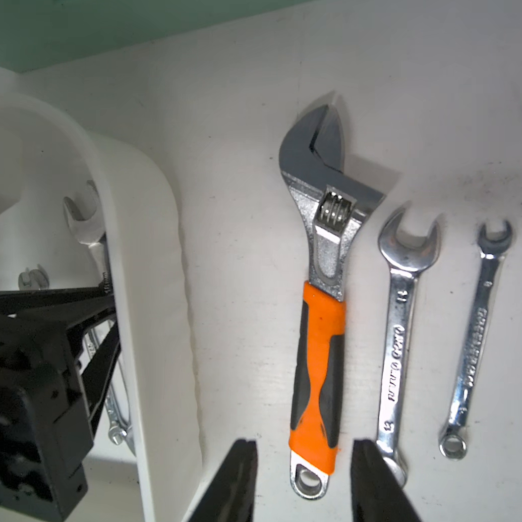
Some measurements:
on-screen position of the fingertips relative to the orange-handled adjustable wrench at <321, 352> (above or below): below
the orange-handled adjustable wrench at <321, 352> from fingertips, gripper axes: right by 1.2cm, then down by 3.0cm, then forward by 7.8cm
